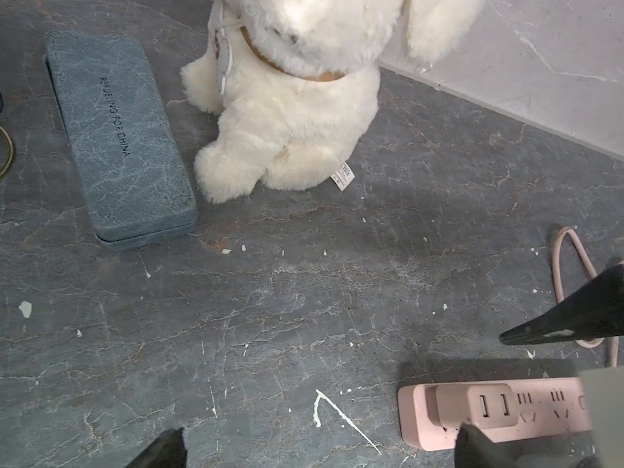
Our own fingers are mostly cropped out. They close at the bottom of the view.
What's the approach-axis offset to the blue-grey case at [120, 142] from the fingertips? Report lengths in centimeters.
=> 17.5 centimeters
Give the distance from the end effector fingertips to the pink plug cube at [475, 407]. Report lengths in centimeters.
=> 15.5 centimeters
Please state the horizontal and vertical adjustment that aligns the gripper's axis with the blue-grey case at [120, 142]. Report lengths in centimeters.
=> 14.1 centimeters to the left, then 6.2 centimeters up
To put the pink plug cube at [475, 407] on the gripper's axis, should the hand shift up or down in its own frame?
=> down
